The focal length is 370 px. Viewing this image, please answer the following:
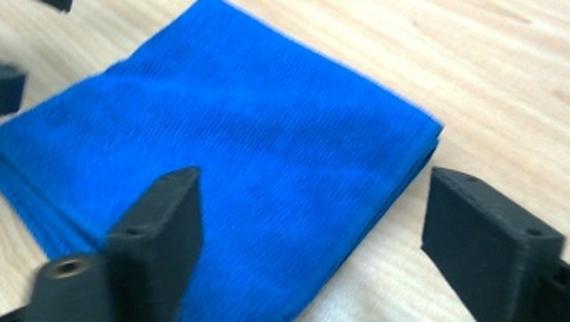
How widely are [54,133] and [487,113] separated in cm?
21.2

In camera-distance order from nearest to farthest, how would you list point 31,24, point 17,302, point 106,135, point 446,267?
1. point 446,267
2. point 17,302
3. point 106,135
4. point 31,24

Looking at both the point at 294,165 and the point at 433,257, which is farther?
the point at 294,165

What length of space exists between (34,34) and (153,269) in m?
0.24

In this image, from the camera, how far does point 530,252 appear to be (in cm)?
6.6

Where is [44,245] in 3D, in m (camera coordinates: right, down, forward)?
(-0.094, 0.033, 0.140)

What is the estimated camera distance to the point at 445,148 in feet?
0.59

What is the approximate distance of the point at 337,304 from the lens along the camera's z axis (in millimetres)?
138

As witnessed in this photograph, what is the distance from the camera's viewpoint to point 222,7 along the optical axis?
19.9 centimetres

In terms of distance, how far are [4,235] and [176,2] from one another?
178 mm

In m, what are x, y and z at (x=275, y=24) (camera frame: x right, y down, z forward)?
(-0.006, -0.088, 0.237)

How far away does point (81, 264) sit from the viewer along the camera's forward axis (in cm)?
6.2

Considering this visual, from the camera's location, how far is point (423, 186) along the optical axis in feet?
0.55

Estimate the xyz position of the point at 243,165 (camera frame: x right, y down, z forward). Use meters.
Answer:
(-0.018, 0.002, 0.158)

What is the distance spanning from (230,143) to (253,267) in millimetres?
58

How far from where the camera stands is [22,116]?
0.16 metres

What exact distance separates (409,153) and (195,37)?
122 millimetres

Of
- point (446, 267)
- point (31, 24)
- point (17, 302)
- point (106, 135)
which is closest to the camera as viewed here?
point (446, 267)

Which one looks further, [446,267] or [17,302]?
[17,302]

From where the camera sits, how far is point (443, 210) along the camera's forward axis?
0.09 metres

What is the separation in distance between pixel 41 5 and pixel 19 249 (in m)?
0.18

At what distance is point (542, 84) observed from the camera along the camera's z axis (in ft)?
0.67

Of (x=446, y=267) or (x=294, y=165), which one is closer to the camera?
(x=446, y=267)
